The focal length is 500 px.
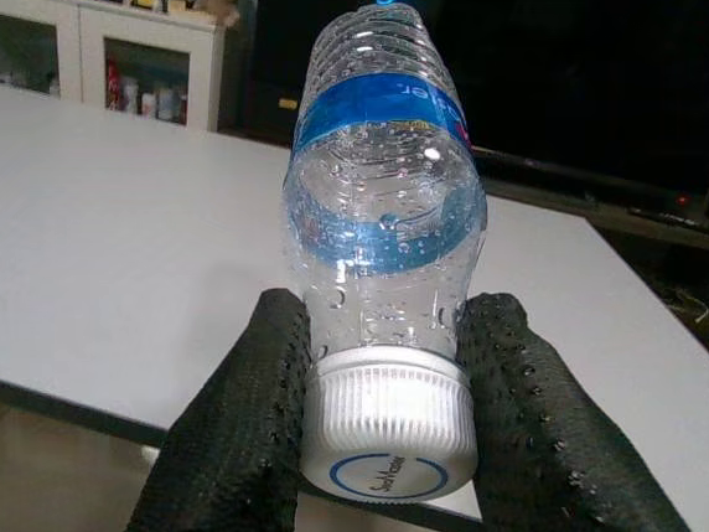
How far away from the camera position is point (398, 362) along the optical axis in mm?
79

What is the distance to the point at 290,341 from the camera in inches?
3.13

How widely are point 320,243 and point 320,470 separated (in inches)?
1.74

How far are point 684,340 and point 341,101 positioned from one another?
51.5 centimetres

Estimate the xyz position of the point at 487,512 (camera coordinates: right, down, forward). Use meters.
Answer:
(0.021, 0.038, 0.077)

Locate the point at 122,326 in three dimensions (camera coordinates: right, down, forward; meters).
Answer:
(-0.160, 0.042, 0.340)

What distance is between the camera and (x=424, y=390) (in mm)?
77

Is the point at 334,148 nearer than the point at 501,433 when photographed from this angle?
No

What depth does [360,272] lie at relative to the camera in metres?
0.097

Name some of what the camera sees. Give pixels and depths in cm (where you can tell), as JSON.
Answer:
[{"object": "clear plastic bottle", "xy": [384, 217]}, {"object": "white cap", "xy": [384, 434], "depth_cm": 7.3}]

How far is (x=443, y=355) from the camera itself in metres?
0.088

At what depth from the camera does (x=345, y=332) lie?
0.092 meters

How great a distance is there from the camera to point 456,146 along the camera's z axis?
11.1cm

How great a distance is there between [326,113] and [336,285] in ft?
0.144

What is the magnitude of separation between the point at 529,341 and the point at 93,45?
1474 mm

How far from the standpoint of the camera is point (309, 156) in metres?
0.111

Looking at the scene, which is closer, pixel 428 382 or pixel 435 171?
pixel 428 382

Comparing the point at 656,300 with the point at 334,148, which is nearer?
the point at 334,148
